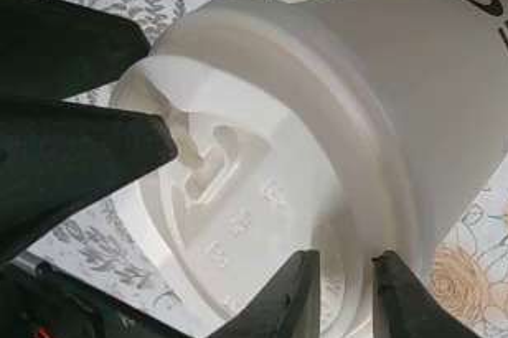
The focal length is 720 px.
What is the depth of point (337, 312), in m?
0.156
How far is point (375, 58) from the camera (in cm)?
16.2
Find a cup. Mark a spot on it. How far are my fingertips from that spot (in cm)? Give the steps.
Where the fingertips would meet: at (346, 257), depth ≈ 14.9 cm
Cup: at (345, 103), depth ≈ 14.2 cm
Ahead = object depth - fingertip depth = 14.2 - 14.9 = -0.7 cm
Right of the fingertips ≈ 0.0 cm
Down from the fingertips ≈ -3.2 cm
Total distance = √(ahead² + right² + down²) = √((-0.7)² + 0.0² + (-3.2)²) = 3.3 cm
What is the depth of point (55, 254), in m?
0.493
